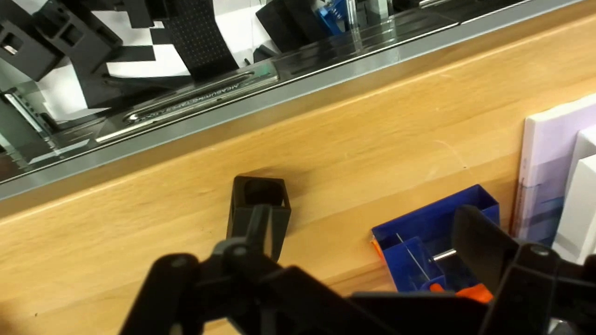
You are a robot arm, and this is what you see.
what depth is the spot at pixel column 390, row 84 at
Give it in m. Number only. 0.282
How far is the spot at pixel column 344, row 40 from where the picture was taken? Give it in m. Number only. 0.397
The spot at pixel column 471, row 135 or the spot at pixel column 411, row 286: which one is farther away from the camera? spot at pixel column 411, row 286
Find the distance between the spot at pixel column 480, row 164 and the camera. Give it in m. Number only. 0.349
Camera distance of the spot at pixel column 581, row 137? Give it in m. Number only. 0.329
Please compute the straight-line distance between the spot at pixel column 344, row 40 and the spot at pixel column 471, row 135. Give it in m. Number only. 0.178
Guess how far the spot at pixel column 386, row 188 is from the lens. Give it in m. Number only. 0.342
